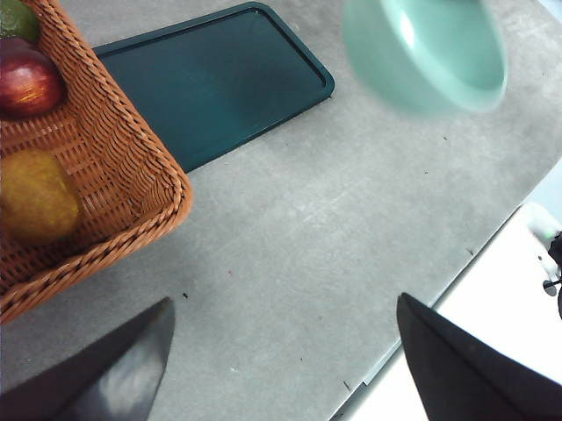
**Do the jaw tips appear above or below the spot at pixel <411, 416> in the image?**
In the image, the jaw tips are above the spot at pixel <411, 416>.

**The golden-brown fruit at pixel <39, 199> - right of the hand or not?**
no

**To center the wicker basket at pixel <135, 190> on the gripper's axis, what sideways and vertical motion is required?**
The sideways and vertical offset from the gripper's axis to the wicker basket at pixel <135, 190> is 13.0 centimetres to the left and 3.2 centimetres down.

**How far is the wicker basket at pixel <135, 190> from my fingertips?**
Right now, the wicker basket is 25.6 centimetres from the gripper tips.

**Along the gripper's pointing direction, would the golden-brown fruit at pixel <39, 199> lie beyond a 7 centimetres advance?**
yes

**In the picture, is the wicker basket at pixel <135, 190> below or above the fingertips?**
In the picture, the wicker basket at pixel <135, 190> is above the fingertips.

